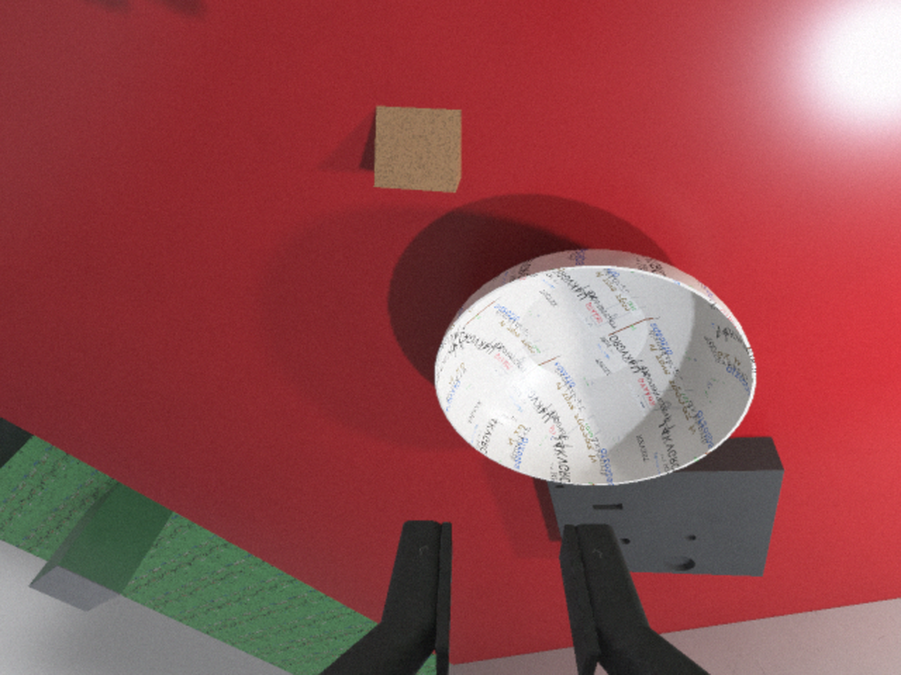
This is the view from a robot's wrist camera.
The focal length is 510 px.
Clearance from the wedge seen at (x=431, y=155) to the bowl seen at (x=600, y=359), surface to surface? 6.7 centimetres.
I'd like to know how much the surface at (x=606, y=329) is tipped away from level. 0°.
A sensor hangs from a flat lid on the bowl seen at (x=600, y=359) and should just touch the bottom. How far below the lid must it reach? 7.4 centimetres.
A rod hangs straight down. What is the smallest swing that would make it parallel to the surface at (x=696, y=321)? 51°.
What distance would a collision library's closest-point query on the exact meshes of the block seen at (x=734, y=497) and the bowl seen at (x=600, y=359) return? 4.1 centimetres.
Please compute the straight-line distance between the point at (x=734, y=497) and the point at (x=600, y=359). 20.3 centimetres.
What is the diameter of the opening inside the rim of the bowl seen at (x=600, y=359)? 23.4 centimetres.
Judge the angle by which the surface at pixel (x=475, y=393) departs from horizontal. 52°.
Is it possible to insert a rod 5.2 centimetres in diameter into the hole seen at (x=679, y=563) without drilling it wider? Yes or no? No.
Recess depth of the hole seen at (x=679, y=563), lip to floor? 0.8 centimetres.
